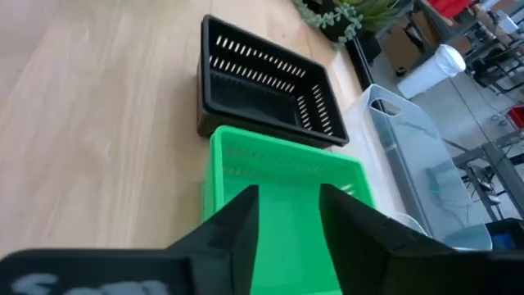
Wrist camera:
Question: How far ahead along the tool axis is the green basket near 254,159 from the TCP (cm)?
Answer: Depth-wise, along the approach, the green basket near 254,159 lies in front of the fingers by 10.8 centimeters.

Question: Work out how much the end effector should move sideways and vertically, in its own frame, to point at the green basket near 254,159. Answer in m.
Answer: To line the gripper up with the green basket near 254,159 in its own frame, it should move 0.018 meters left and 0.030 meters down.

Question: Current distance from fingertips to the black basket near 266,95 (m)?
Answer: The separation between the fingertips and the black basket near 266,95 measures 0.230 meters.

